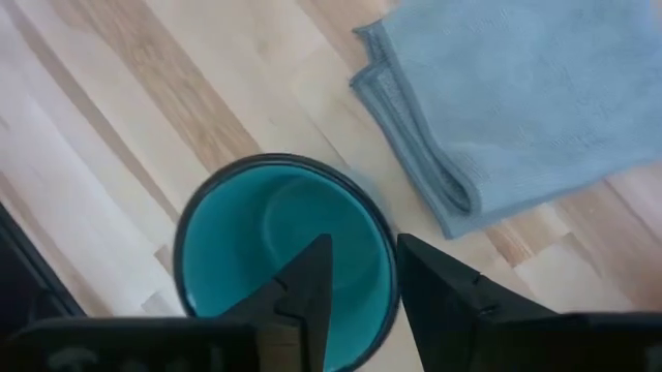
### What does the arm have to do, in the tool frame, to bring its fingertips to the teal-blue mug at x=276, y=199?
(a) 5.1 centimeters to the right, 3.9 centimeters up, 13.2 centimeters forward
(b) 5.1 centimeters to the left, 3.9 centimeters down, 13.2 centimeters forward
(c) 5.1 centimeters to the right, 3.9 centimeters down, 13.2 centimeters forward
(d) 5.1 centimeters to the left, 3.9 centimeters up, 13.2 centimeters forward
(b)

